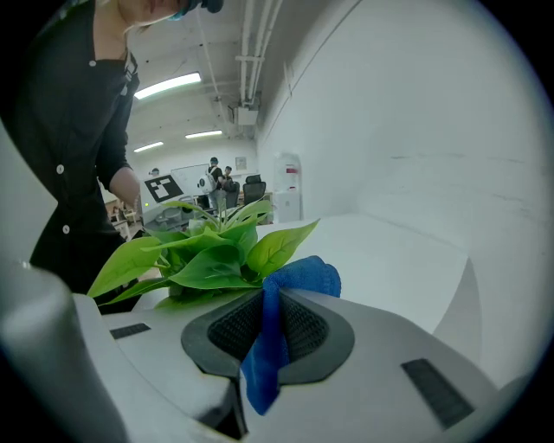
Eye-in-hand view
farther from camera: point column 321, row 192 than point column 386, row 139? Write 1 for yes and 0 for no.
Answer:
1
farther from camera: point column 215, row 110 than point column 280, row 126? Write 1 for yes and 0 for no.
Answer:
1
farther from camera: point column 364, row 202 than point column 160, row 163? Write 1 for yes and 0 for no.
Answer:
0
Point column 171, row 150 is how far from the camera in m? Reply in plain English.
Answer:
Point column 171, row 150 lies at roughly 4.13 meters from the camera.
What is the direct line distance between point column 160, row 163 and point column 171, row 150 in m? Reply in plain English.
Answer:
Measured point to point, point column 160, row 163 and point column 171, row 150 are 0.76 meters apart.
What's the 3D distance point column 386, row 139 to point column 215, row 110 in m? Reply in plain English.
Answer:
The segment joining point column 386, row 139 and point column 215, row 110 has a length of 4.37 meters.
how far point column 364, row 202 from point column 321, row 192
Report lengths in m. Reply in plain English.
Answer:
In the real scene, point column 364, row 202 and point column 321, row 192 are separated by 0.48 meters, point to point.
